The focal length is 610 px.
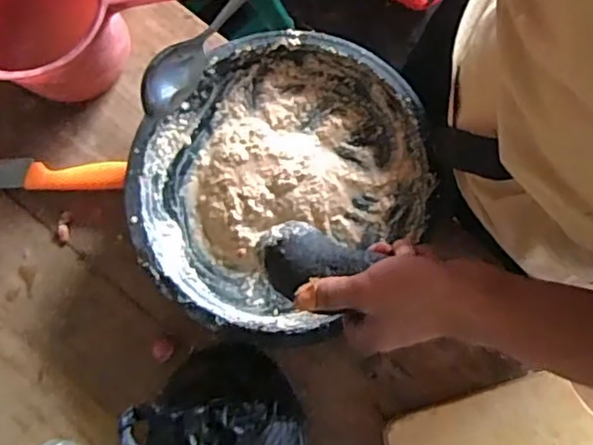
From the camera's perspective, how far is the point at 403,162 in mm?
590

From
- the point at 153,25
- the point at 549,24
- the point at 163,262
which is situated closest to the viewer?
the point at 549,24

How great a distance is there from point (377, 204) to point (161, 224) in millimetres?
203

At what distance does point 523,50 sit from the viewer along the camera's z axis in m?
0.324

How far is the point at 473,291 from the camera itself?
38.7 centimetres

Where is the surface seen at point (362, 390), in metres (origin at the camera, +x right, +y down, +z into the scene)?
(0.066, 0.155, 0.611)

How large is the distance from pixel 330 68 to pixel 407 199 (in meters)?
0.152

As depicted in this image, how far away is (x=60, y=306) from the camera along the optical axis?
2.085ft

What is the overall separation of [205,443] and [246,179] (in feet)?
0.728

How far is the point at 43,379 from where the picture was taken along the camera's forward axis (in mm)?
631

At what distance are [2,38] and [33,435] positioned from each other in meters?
0.374

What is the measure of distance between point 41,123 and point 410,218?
0.392 m

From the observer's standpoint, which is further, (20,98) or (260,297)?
(20,98)

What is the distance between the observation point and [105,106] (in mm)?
659

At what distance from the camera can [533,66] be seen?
31.6 cm

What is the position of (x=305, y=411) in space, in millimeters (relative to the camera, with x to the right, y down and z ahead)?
(12, 171, 609)

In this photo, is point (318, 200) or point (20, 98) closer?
point (318, 200)

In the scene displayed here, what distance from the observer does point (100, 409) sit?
0.614 meters

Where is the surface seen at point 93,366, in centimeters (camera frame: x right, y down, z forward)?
(-18.3, 12.7, 62.4)

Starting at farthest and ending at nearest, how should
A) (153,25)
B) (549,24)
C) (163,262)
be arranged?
(153,25)
(163,262)
(549,24)

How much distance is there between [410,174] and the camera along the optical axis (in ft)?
1.920

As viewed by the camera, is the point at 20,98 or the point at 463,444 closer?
the point at 463,444

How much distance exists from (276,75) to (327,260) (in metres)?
0.221
